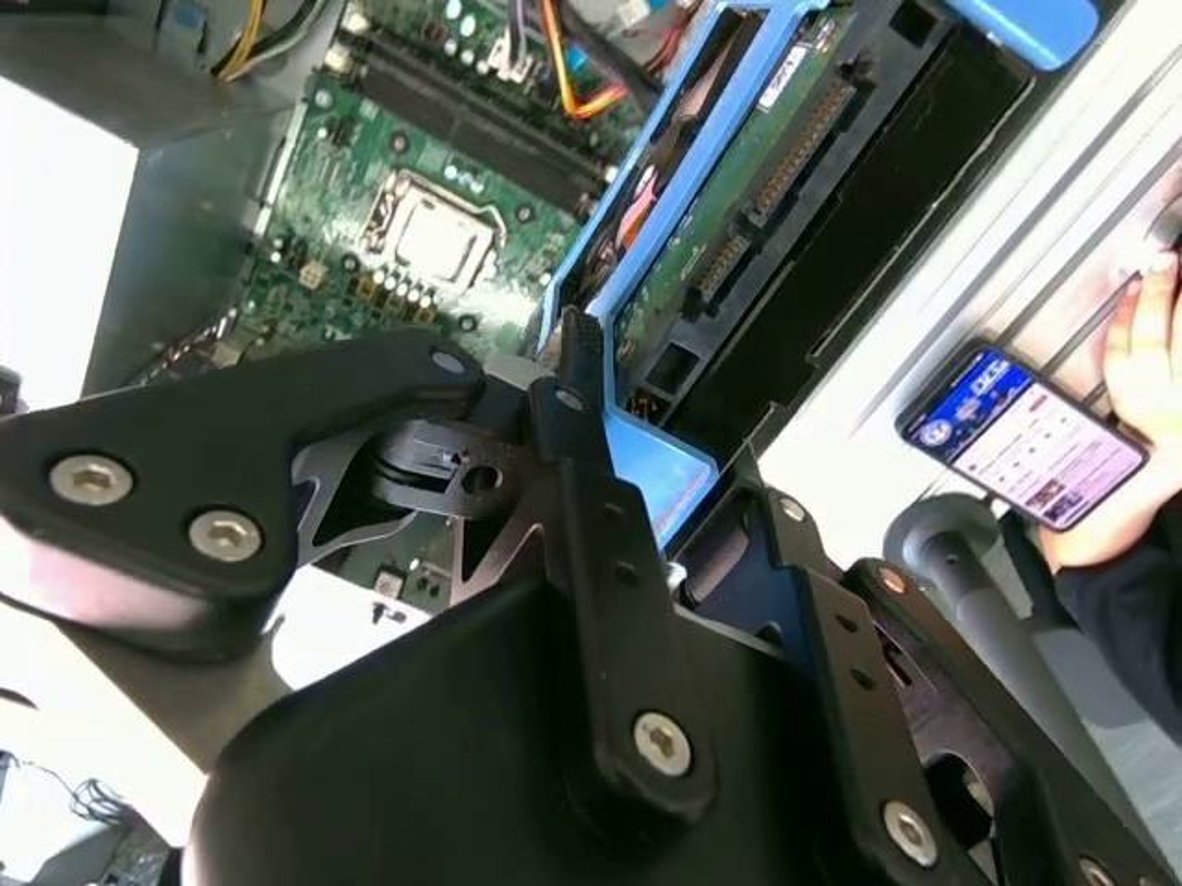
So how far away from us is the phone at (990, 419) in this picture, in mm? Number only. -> 465
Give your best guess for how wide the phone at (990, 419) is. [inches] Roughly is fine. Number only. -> 3
